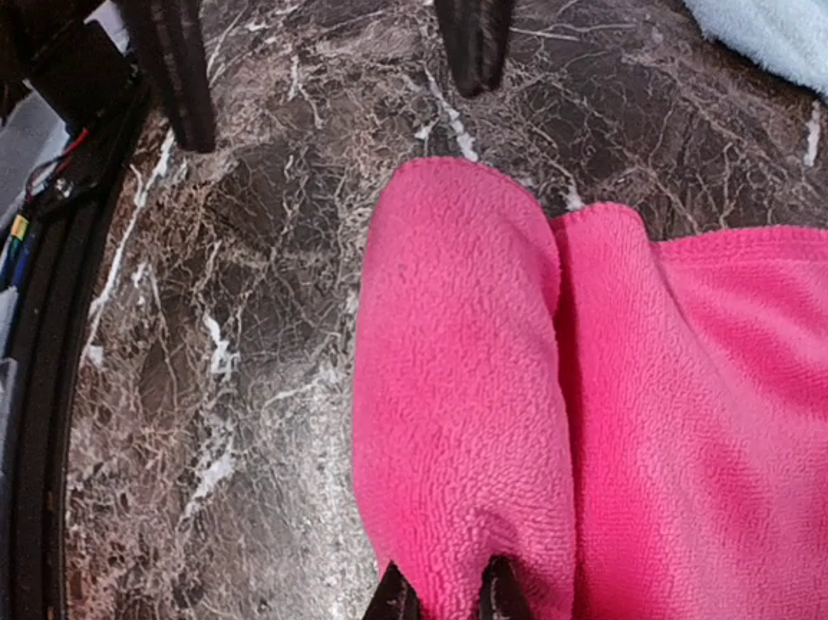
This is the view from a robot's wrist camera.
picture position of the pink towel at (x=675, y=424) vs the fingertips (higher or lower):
higher
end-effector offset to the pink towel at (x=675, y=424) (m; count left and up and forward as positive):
[-0.05, +0.02, +0.02]
